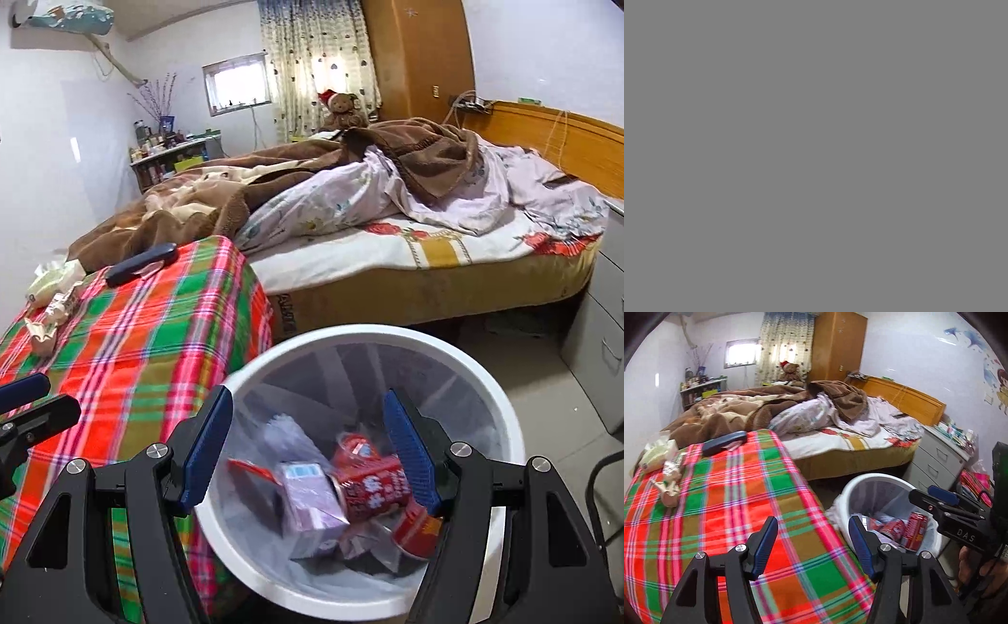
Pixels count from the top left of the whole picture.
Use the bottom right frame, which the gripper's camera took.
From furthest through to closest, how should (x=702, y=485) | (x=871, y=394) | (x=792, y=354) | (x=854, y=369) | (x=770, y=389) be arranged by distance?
(x=792, y=354) > (x=854, y=369) > (x=871, y=394) > (x=770, y=389) > (x=702, y=485)

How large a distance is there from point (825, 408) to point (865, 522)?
2.346 feet

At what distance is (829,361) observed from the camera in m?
1.51

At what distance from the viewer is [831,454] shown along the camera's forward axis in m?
0.66

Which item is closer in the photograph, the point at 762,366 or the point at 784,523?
the point at 784,523

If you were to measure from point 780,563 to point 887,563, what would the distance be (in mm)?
153

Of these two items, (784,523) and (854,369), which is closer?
(784,523)

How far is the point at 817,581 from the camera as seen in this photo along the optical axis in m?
0.16

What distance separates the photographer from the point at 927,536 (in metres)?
0.24

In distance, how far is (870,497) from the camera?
14.26 inches

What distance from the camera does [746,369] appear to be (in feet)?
5.75

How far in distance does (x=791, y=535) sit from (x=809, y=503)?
6.8cm

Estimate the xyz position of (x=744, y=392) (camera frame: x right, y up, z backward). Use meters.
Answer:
(-0.700, 0.876, -1.167)

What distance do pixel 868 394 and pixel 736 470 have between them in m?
1.89

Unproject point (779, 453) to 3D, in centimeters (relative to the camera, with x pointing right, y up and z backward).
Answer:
(-8.9, 6.9, -36.6)

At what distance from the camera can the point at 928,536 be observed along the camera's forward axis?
0.771 feet

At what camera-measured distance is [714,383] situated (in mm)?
1479
